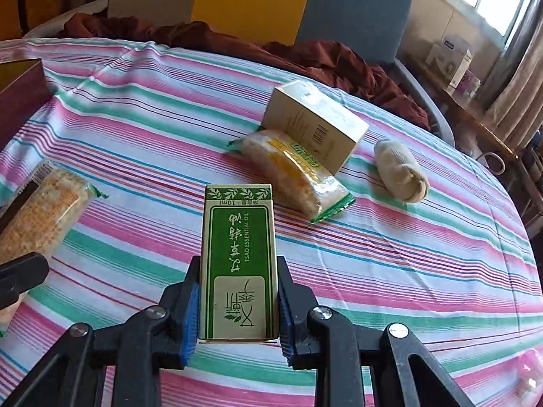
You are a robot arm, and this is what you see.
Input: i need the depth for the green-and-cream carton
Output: Roughly 0.101 metres.
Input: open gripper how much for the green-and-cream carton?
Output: Roughly 0.031 metres.
